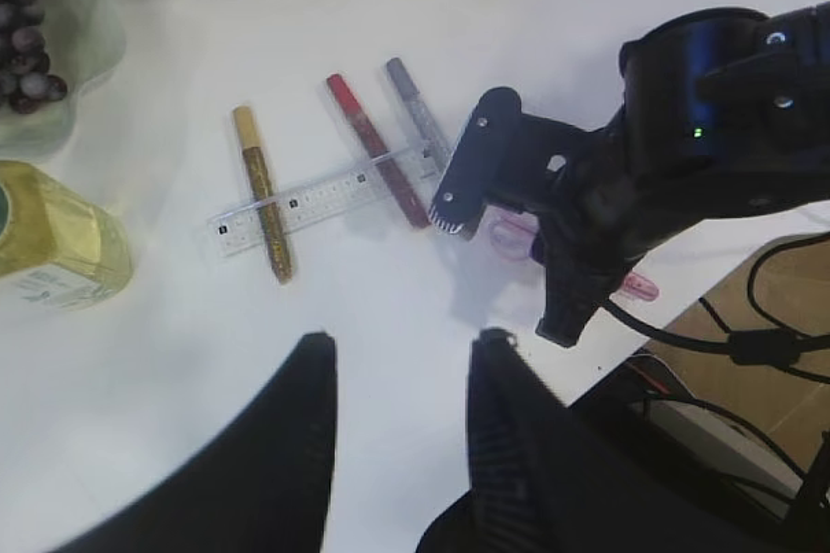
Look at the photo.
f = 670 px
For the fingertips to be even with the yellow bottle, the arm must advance 19.9 centimeters.
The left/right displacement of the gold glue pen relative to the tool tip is 9.3 centimeters to the left.
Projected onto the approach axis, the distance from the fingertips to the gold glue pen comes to 33.7 centimeters.
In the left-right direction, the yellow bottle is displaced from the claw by 17.7 centimeters to the left.
